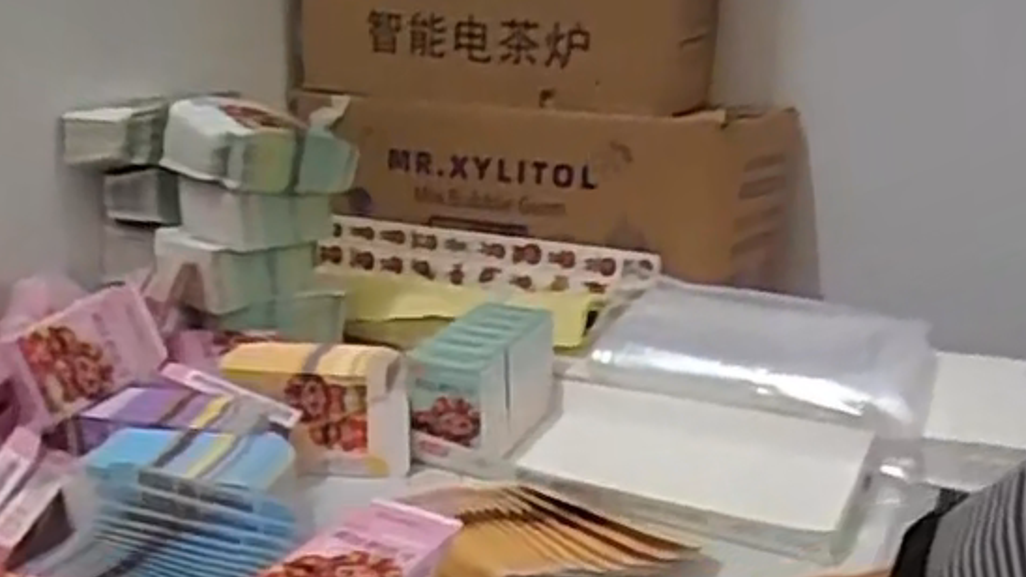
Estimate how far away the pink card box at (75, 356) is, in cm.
82.4
